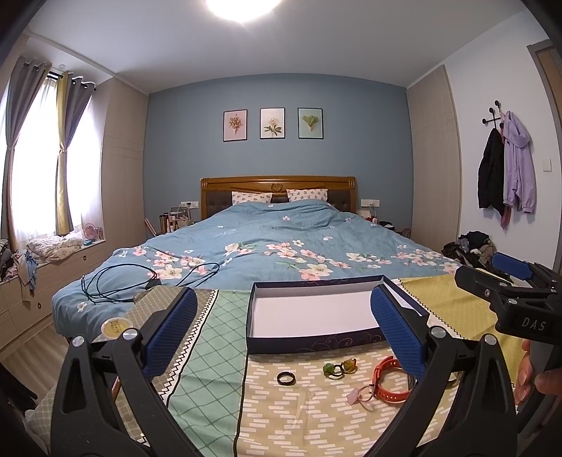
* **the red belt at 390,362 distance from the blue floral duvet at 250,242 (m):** 0.874
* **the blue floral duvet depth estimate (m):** 1.035
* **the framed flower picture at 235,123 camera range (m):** 2.381
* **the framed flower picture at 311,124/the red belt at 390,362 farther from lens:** framed flower picture
